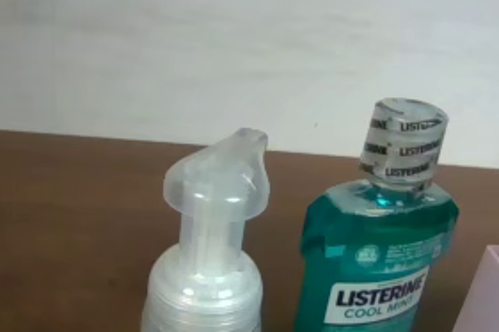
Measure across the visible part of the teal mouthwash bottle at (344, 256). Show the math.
Real size ≈ 6.1 cm
Opposite edges: (301, 243), (423, 282)
Size in pixels = √((423 − 301)² + (282 − 243)²) = 128 px
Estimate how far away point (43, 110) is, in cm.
60.2
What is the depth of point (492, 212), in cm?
55.4
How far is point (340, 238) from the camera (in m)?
0.252
